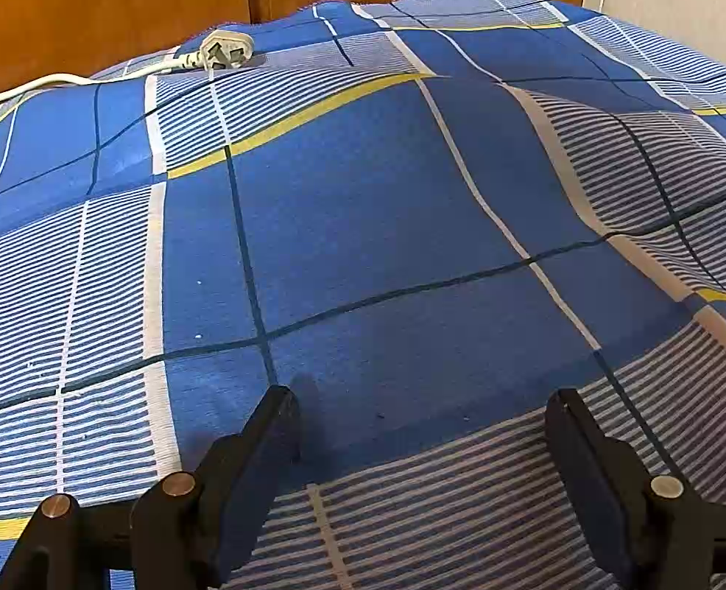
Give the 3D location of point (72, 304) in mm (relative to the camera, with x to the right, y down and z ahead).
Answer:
(-117, 5, 155)

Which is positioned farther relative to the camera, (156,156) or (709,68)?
(709,68)

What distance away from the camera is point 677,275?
13.8cm

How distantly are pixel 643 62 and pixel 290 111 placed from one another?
296 mm

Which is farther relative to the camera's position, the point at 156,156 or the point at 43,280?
the point at 156,156

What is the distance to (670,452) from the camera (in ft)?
0.336

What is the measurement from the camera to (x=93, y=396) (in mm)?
128

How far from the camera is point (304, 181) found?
0.189m

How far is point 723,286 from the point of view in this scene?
0.140 meters

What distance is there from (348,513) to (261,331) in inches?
2.51

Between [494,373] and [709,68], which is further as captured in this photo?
[709,68]

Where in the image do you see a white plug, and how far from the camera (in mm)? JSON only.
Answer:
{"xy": [226, 51], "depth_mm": 263}

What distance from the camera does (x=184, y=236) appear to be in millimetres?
174

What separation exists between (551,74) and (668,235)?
16.2 cm

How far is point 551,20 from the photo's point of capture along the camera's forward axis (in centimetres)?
33.1

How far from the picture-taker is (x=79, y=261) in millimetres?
170

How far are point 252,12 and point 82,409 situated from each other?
37.8cm

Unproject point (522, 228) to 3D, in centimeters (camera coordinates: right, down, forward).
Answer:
(6.1, -2.6, 16.7)

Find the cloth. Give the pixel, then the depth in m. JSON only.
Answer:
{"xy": [395, 239], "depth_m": 0.165}
